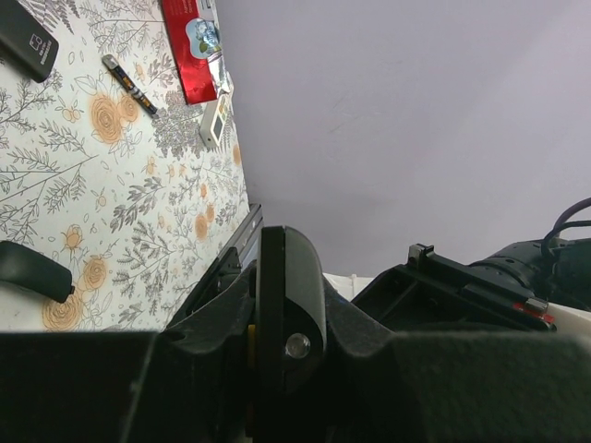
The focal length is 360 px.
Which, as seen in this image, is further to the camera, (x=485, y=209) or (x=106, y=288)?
(x=485, y=209)

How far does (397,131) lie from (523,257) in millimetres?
472

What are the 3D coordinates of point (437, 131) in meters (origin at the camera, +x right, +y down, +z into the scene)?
(0.283, -0.178, 0.686)

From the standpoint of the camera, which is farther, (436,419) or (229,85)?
(229,85)

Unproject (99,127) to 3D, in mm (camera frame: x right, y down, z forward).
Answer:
(-171, -88, 324)

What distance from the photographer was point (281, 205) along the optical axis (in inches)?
31.52

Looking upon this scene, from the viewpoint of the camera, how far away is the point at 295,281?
0.229 feet

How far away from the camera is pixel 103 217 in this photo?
0.326 meters

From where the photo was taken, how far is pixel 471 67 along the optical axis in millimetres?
632

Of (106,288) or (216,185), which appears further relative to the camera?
(216,185)

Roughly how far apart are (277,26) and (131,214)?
1.564 feet

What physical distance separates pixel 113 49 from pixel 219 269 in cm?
33.3

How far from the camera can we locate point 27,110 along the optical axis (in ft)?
0.831

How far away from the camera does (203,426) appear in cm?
5.2

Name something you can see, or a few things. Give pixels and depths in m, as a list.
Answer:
- remote [214, 122]: 0.542 m
- red packet [189, 46]: 0.461 m

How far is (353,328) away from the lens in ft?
0.260

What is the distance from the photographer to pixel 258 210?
0.799m

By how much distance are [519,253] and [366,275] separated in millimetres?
572
